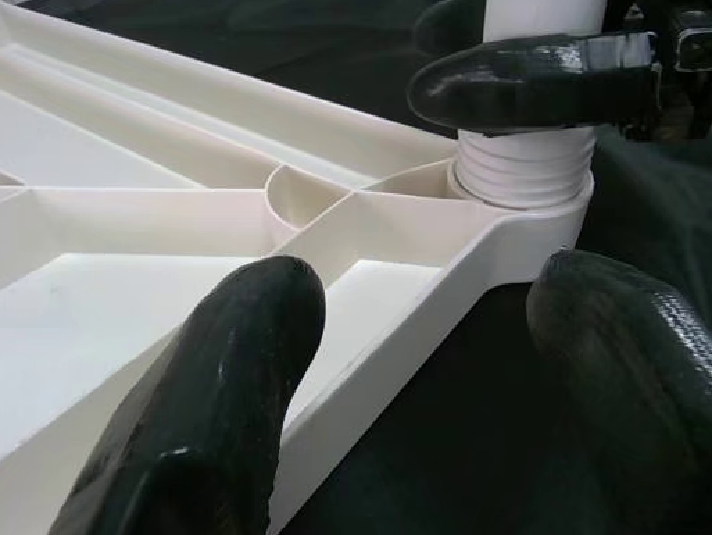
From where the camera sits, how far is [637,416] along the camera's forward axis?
6.5cm

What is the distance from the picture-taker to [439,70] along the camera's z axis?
15.9cm

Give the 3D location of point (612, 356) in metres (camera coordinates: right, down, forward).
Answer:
(0.032, 0.011, 0.071)

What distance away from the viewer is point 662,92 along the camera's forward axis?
15.3 cm

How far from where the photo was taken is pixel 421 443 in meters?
0.156

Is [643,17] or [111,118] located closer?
[643,17]

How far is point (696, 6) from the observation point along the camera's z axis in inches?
5.73

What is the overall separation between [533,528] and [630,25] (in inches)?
5.59

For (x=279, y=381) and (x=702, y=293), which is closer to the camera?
(x=279, y=381)

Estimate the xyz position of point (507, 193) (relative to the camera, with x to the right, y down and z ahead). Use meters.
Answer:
(0.049, -0.024, 0.182)

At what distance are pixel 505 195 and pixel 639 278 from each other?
0.108m

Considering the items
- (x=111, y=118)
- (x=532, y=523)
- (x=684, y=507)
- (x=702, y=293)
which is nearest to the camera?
(x=684, y=507)

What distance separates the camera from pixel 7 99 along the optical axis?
0.331 metres

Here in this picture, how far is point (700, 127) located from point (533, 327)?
0.109 metres

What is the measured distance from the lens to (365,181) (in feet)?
0.757

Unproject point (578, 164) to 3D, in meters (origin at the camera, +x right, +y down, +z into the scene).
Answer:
(0.072, -0.033, 0.180)

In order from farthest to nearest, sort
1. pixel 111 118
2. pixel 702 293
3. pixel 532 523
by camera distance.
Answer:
pixel 111 118 > pixel 702 293 > pixel 532 523

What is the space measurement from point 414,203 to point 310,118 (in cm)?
7.5

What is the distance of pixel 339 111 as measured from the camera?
0.230 meters

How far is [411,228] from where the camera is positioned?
0.192 m

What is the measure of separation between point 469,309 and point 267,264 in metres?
0.109

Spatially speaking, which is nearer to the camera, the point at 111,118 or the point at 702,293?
the point at 702,293

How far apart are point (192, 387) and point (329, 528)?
0.310 ft
